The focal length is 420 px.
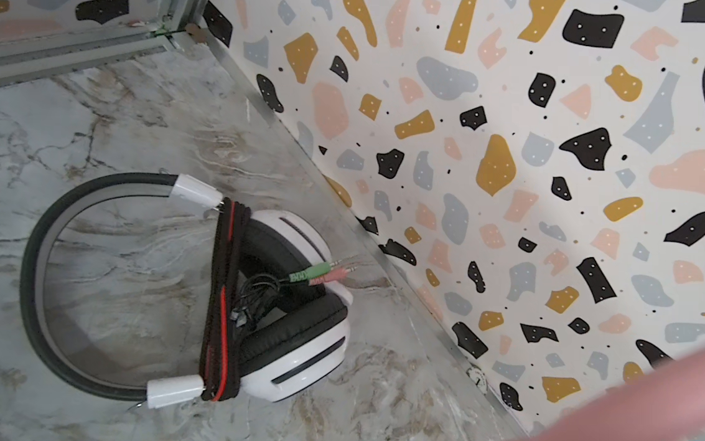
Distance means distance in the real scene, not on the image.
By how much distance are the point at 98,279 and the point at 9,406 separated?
9.3 cm

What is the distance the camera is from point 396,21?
42.1 centimetres

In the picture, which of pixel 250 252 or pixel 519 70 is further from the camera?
pixel 519 70

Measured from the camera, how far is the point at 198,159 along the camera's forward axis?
45.5cm

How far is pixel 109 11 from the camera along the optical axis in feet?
1.664

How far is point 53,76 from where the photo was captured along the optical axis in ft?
1.363

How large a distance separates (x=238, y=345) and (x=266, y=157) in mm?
238

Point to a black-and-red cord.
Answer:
(219, 301)

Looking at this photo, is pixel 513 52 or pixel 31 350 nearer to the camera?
pixel 31 350

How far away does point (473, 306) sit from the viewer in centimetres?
52.9

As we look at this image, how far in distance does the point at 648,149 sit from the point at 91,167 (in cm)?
48.4

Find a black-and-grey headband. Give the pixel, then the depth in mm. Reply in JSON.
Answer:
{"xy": [33, 293], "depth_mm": 302}

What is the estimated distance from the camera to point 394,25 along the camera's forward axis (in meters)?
0.426

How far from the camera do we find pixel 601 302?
42.6 cm

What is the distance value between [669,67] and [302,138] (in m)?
0.402

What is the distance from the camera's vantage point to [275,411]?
1.257ft

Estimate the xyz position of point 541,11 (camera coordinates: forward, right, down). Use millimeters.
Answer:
(345, 162, -166)

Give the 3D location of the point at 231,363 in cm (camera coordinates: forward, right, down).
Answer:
(32.0, -8.6, 9.9)

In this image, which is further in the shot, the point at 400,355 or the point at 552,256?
the point at 400,355
